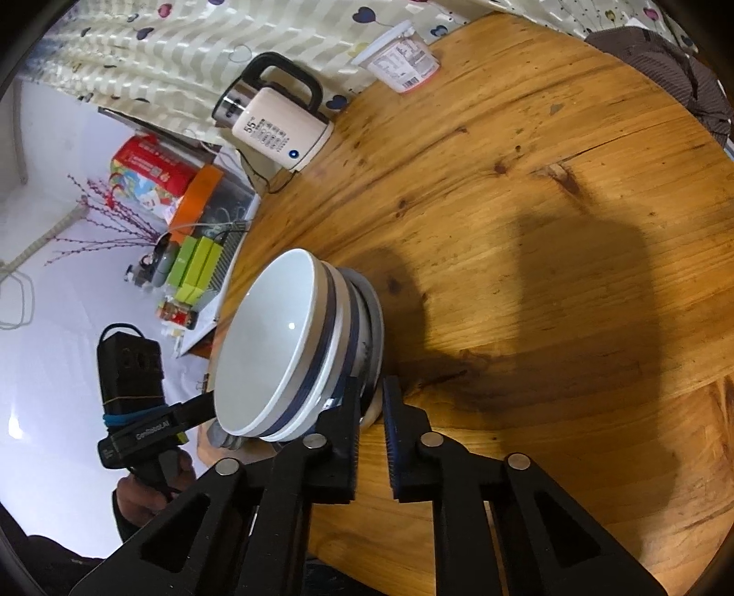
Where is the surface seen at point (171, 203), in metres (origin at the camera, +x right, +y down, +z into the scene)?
(-0.607, -0.335, 0.680)

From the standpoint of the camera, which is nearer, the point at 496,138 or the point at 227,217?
the point at 496,138

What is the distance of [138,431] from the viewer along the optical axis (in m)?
0.136

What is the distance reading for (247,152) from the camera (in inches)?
24.59

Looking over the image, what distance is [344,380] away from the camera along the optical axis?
121mm

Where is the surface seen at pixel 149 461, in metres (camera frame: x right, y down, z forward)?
(-0.181, 0.126, 0.158)

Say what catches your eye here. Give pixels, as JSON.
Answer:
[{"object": "printed label", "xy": [404, 57]}]

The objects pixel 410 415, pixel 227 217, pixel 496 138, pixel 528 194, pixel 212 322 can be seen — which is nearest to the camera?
pixel 410 415

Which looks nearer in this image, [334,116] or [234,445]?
[234,445]

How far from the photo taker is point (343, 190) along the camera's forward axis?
0.323 m

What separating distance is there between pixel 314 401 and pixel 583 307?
12.9 cm

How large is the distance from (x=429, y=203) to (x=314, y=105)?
0.434m

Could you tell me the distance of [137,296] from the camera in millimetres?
994

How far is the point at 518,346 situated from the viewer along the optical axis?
12.0 centimetres

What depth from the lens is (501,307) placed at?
13.3 cm

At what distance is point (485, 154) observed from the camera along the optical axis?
0.175 meters

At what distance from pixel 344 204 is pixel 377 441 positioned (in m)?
0.251

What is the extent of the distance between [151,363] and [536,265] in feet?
1.069
